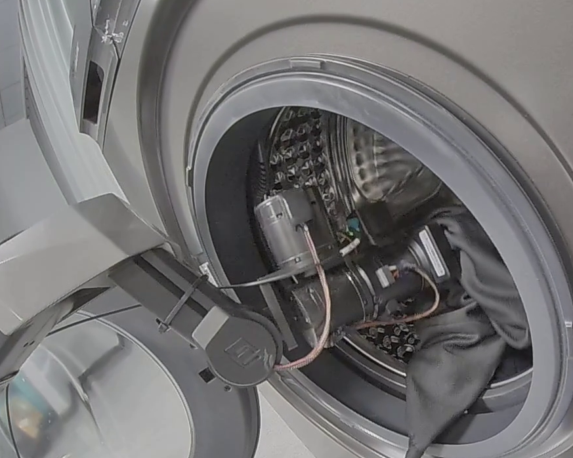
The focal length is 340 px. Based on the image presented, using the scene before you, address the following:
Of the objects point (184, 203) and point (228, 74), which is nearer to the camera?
point (228, 74)

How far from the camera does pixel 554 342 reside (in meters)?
0.109

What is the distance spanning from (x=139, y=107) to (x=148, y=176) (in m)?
0.074

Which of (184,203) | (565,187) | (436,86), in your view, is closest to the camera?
(565,187)

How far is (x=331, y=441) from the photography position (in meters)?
0.398

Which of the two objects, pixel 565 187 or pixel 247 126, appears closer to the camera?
pixel 565 187

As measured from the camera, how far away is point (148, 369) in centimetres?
38.2

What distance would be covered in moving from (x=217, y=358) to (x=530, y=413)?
215 millimetres

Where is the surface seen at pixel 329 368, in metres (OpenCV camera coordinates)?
(0.045, 0.157, 0.366)

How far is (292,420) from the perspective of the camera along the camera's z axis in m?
0.464

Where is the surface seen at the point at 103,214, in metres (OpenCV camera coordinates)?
(-0.139, -0.016, 0.262)

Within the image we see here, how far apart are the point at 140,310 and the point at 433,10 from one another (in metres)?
0.376

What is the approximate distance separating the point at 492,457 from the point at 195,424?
0.345m

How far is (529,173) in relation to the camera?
0.338 feet

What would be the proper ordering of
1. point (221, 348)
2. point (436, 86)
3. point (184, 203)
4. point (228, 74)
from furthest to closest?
1. point (184, 203)
2. point (221, 348)
3. point (228, 74)
4. point (436, 86)

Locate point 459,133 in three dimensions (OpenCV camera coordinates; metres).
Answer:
(0.060, -0.038, 0.116)

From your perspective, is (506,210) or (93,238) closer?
(506,210)

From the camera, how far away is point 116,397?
1.260ft

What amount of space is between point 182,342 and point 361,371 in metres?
0.208

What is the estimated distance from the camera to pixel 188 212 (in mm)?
354

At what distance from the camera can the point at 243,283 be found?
348 mm

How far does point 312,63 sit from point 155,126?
7.84 inches

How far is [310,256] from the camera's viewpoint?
0.853ft
